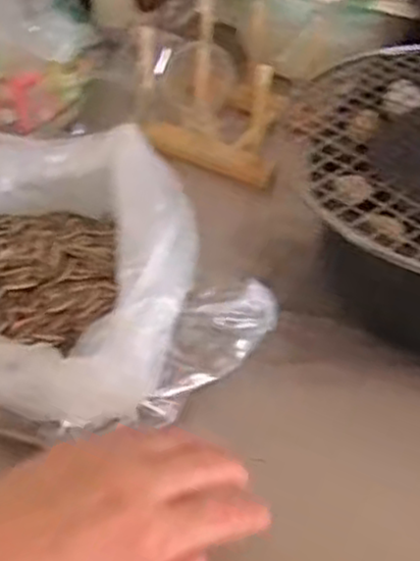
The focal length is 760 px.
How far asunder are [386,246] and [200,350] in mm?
131

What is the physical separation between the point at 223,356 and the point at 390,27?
0.371m

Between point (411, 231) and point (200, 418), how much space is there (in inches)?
6.82

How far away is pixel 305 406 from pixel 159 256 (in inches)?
5.48

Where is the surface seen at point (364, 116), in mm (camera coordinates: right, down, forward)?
(111, -116, 567)

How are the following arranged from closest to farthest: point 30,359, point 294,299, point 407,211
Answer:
1. point 30,359
2. point 407,211
3. point 294,299

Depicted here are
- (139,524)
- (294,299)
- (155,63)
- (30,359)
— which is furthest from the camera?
(155,63)

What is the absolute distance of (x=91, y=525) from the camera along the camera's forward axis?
0.301m

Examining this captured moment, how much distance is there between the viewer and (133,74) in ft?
2.153

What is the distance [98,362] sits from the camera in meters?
0.437

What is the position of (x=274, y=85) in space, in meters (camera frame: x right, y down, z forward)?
(0.049, -0.149, 0.606)

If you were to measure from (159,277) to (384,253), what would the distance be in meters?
0.133

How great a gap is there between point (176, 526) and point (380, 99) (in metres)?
0.382

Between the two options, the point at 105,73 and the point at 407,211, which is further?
the point at 105,73

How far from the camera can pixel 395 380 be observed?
1.669 ft

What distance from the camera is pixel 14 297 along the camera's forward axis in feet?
1.607

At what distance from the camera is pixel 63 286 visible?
0.496m

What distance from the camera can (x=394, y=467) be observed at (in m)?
0.482

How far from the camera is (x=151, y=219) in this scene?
46.8 cm

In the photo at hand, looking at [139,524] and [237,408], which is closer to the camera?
[139,524]

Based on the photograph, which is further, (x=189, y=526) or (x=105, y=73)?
(x=105, y=73)

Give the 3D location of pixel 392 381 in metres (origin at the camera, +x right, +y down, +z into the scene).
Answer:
(0.121, 0.068, 0.507)

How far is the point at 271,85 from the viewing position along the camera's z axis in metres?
0.604
